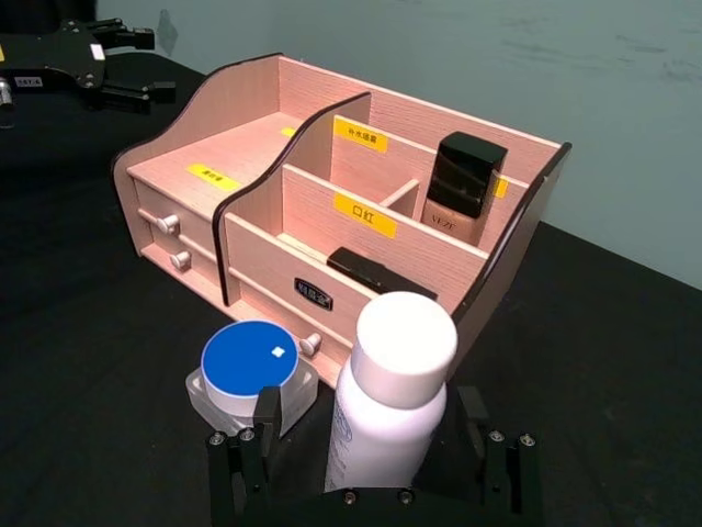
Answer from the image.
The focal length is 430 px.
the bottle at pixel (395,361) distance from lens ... 13.9 cm
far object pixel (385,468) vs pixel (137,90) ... pixel (137,90)
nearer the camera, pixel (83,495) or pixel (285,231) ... pixel (83,495)
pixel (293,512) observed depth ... 10.4 cm
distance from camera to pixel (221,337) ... 25.0 cm
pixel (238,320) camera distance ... 32.7 cm
